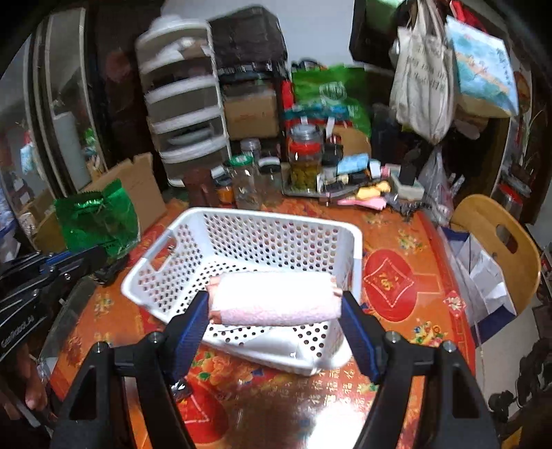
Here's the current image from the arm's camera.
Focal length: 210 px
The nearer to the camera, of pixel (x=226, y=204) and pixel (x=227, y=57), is pixel (x=226, y=204).
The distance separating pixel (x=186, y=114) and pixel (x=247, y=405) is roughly 65 centimetres.
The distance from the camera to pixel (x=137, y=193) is 49 centimetres.
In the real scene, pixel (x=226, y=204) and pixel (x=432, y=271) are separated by 55 centimetres, point to point.
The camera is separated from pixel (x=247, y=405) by 21 centimetres.
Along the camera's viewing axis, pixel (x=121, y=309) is 34 centimetres out.
